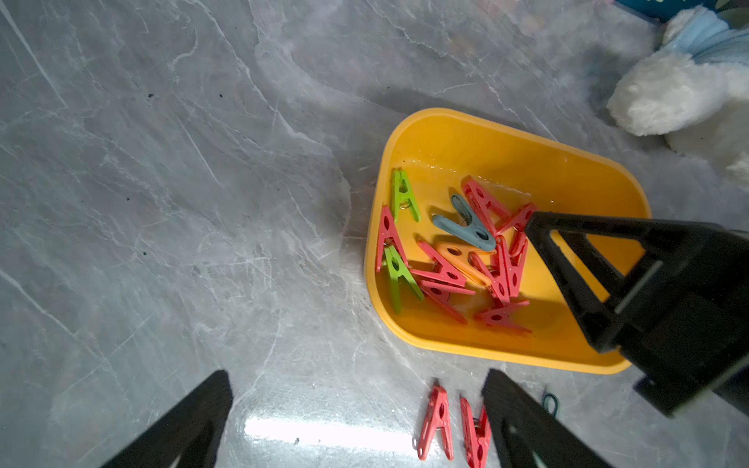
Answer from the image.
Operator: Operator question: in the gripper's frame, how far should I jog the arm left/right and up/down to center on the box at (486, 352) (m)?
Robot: 0.086 m to the right / 0.063 m down.
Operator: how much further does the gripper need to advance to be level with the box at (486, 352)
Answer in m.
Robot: 0.066 m.
